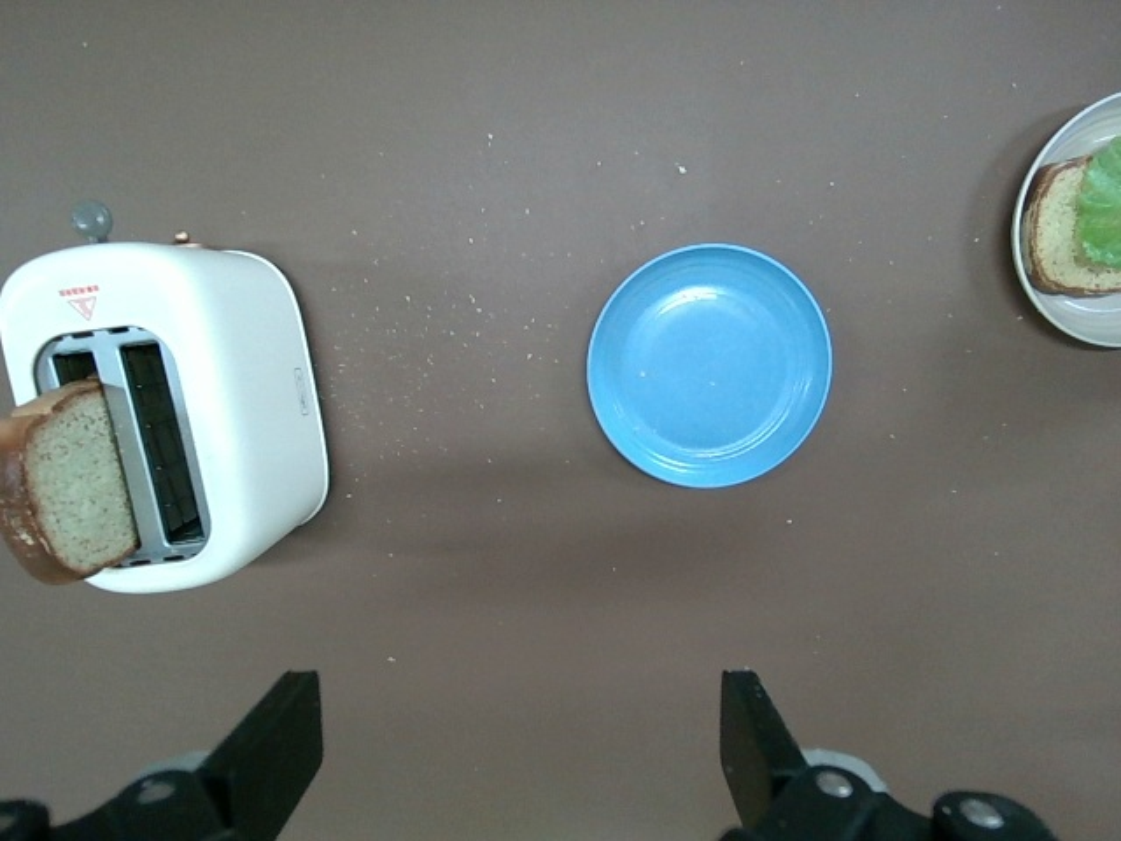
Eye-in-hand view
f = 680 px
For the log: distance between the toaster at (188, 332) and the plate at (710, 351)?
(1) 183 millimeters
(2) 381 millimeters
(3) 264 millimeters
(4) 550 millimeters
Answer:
2
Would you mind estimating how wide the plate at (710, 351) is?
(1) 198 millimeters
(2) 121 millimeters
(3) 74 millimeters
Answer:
1
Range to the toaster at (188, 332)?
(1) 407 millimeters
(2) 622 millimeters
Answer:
1
